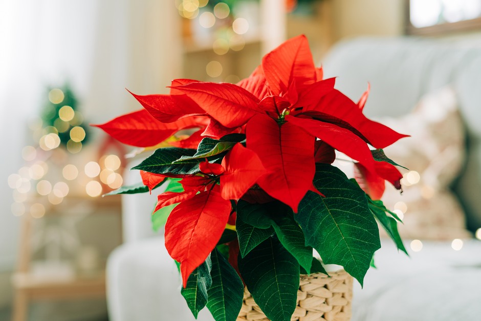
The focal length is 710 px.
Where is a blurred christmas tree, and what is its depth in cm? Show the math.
Position in the image: (62, 121)
Endpoints: (58, 88), (68, 151)
Apparent span = √((68 − 58)² + (151 − 88)²) = 64 px
Real span ≈ 22.3 cm
Depth = focal length × real span / apparent span = 710 × 22.3 / 64 = 247.4 cm
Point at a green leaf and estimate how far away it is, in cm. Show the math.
Position in the image: (339, 222)
Endpoints: (316, 165), (362, 282)
Apparent span = √((362 − 316)² + (282 − 165)²) = 126 px
Real span ≈ 15.9 cm
Depth = focal length × real span / apparent span = 710 × 15.9 / 126 = 89.6 cm
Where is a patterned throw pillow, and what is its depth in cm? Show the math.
Position in the image: (429, 168)
Endpoints: (427, 238), (431, 93)
Apparent span = √((431 − 427)² + (238 − 93)²) = 145 px
Real span ≈ 37.8 cm
Depth = focal length × real span / apparent span = 710 × 37.8 / 145 = 185.1 cm
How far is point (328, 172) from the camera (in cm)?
91.5
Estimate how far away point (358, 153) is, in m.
0.868
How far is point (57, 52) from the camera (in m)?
2.751
